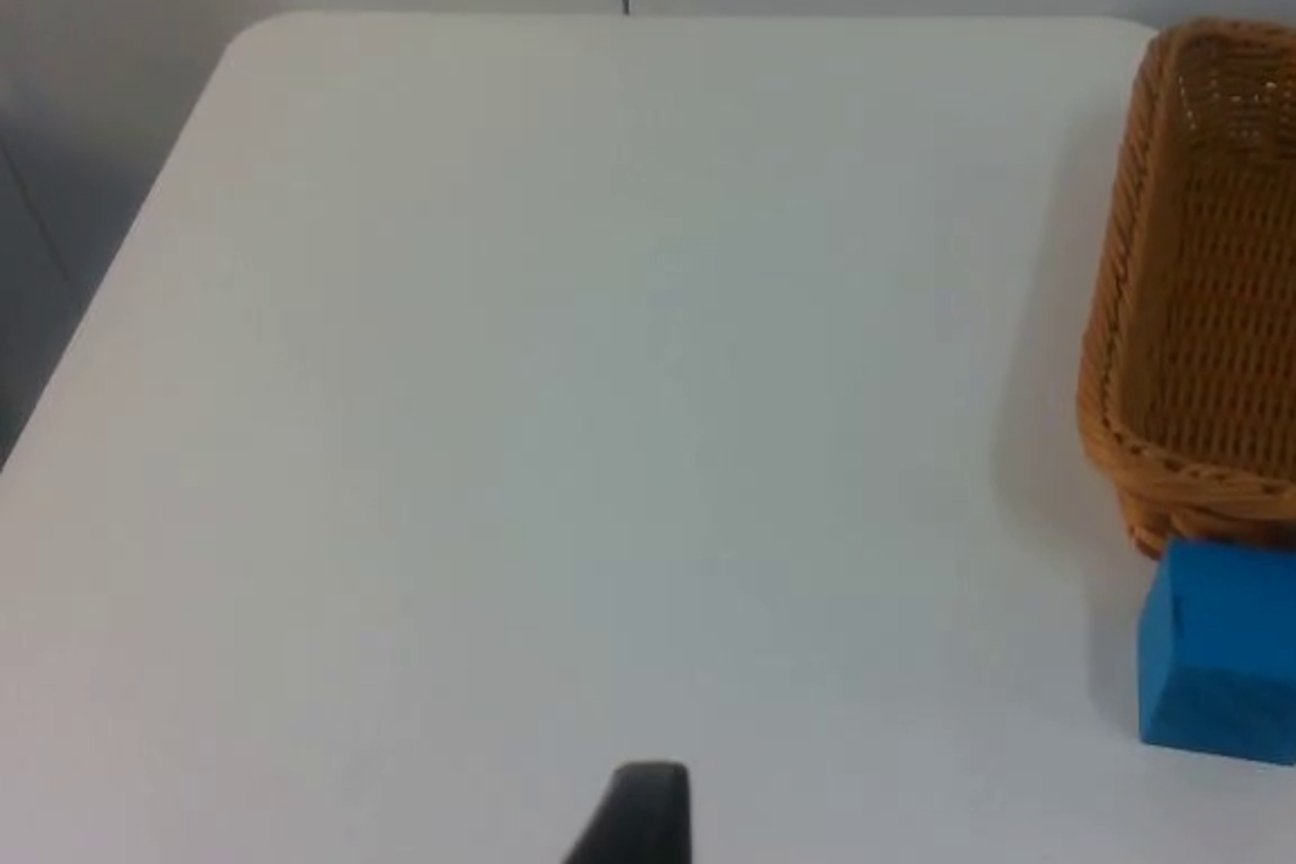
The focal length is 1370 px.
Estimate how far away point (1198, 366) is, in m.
0.555
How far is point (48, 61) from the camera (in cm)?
79.3
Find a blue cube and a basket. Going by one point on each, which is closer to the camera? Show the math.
Blue cube: pixel (1236, 629), depth ≈ 42.5 cm
Basket: pixel (1261, 378), depth ≈ 55.1 cm
Compare the depths: 42.5 < 55.1
Closer: blue cube
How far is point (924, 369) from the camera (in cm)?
57.1
